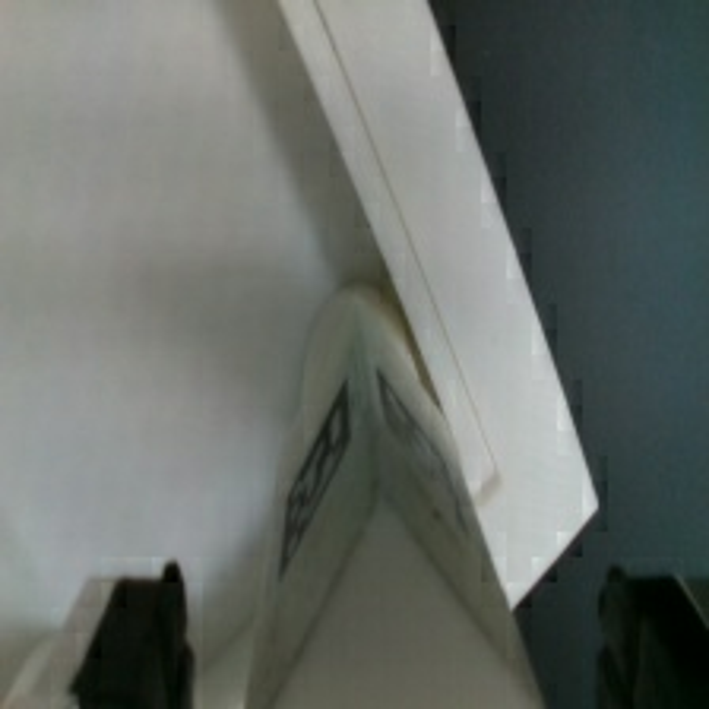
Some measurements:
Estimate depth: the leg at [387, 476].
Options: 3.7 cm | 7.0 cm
7.0 cm

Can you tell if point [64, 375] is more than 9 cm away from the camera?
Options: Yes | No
Yes

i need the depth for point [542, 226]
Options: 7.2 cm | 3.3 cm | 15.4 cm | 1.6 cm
15.4 cm

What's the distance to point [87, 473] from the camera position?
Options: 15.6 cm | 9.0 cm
15.6 cm

